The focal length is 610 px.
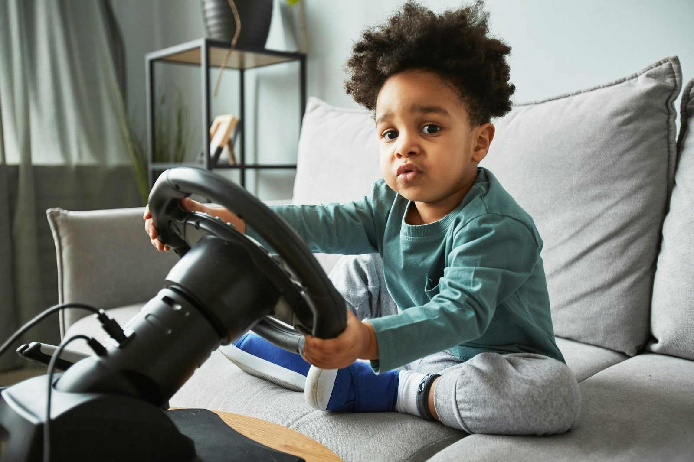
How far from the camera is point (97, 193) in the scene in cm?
266

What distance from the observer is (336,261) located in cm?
162

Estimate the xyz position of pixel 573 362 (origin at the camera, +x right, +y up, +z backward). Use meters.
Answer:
(0.41, -0.24, -1.11)

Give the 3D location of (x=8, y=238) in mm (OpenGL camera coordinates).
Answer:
(-1312, -28, -2350)

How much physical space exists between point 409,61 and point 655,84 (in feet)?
1.78

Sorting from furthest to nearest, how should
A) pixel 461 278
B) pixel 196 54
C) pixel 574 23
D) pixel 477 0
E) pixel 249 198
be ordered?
pixel 196 54, pixel 574 23, pixel 477 0, pixel 461 278, pixel 249 198

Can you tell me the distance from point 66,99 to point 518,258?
2265mm

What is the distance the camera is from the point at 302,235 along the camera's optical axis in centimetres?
109

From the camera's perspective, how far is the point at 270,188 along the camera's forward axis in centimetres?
269

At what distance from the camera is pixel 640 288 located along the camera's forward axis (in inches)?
45.8

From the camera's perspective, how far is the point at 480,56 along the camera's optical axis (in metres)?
0.94

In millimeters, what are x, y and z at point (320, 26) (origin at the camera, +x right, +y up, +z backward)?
(-102, 798, -2357)

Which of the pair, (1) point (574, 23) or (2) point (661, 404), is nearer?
(2) point (661, 404)

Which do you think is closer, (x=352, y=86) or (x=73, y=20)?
(x=352, y=86)

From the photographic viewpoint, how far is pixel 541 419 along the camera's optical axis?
800 millimetres

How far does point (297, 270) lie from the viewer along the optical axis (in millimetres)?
542

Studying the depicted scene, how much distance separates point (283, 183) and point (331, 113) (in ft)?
2.93

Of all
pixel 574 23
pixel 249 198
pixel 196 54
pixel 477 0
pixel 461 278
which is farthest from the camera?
pixel 196 54

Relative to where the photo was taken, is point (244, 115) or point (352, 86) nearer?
point (352, 86)

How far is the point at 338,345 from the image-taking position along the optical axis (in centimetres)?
60

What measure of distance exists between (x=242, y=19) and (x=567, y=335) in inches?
64.8

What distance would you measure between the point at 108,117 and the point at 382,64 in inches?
81.6

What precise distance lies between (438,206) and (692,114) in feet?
1.80
